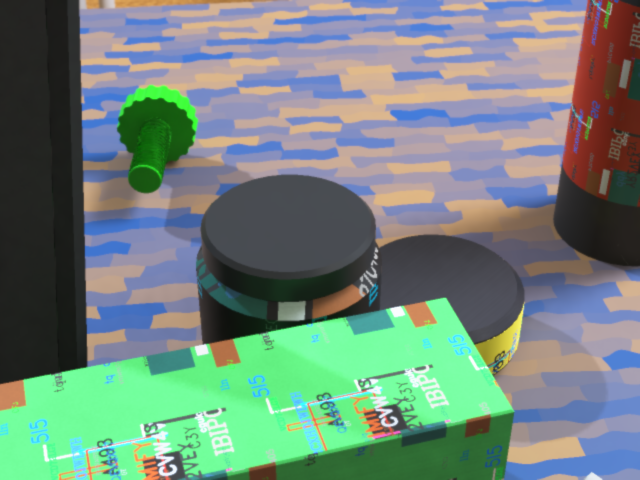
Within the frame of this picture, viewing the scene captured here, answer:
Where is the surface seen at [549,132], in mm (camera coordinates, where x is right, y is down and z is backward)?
(150, -70, -713)

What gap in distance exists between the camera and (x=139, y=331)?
0.56 meters

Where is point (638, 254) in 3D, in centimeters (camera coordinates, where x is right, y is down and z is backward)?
(17.3, 0.8, -59.5)

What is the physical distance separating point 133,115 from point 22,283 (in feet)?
0.74

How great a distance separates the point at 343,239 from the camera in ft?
1.41

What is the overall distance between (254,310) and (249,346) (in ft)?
0.09

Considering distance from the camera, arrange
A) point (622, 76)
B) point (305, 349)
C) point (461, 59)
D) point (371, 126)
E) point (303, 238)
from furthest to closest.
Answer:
point (461, 59)
point (371, 126)
point (622, 76)
point (303, 238)
point (305, 349)

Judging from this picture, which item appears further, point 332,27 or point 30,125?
point 332,27

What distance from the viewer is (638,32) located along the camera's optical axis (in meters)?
0.52

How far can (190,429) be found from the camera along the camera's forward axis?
36.6 centimetres

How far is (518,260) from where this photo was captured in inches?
23.79

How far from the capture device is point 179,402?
14.80 inches

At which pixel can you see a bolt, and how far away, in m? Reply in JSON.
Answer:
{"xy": [155, 133], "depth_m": 0.648}

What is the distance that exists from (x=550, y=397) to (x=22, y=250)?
0.829 feet

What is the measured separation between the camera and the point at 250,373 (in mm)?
387

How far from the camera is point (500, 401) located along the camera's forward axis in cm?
37.7

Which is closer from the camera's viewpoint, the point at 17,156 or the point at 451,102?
the point at 17,156

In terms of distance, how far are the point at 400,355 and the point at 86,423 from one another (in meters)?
0.11
